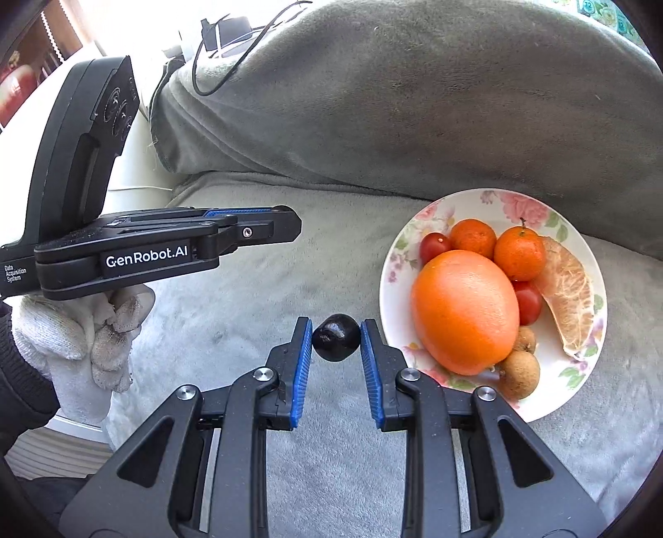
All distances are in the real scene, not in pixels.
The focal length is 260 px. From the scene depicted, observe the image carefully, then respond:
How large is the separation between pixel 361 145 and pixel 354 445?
0.777 feet

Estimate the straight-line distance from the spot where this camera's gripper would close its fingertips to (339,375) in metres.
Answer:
0.07

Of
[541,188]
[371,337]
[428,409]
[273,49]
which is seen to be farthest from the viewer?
[541,188]

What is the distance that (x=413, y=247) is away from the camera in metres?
0.18

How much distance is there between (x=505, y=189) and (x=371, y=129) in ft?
0.42

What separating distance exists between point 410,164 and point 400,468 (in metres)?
0.24

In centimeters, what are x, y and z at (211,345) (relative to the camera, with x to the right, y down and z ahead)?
(-11.8, 8.3, 22.1)

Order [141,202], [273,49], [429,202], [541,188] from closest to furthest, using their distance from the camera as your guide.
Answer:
[273,49]
[541,188]
[429,202]
[141,202]

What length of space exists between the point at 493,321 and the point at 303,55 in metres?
0.21

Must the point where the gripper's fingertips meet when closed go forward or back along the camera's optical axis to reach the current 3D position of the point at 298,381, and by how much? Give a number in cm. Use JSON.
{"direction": "back", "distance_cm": 5.1}

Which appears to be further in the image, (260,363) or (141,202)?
(141,202)

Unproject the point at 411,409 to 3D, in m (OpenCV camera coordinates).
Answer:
(0.024, 0.045, 0.066)

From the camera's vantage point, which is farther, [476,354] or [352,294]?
[352,294]

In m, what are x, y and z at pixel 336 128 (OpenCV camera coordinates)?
(0.003, -0.112, 0.195)

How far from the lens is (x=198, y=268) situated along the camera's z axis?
9.2 cm

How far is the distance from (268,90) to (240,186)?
0.647 feet

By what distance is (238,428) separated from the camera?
0.05m

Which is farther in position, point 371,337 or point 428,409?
point 371,337

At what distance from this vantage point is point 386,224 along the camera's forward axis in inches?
9.16

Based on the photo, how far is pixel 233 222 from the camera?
0.383ft

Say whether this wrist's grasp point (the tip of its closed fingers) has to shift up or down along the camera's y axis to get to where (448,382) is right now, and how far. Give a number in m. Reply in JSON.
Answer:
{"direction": "down", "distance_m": 0.037}

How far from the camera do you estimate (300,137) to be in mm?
228

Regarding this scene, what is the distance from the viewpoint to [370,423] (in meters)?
0.15

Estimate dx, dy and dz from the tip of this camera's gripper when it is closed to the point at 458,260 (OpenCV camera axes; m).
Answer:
(0.068, -0.036, 0.001)

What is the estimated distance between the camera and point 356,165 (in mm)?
234

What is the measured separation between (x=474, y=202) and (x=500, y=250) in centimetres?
6.4

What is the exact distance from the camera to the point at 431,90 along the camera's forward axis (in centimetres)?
13.3
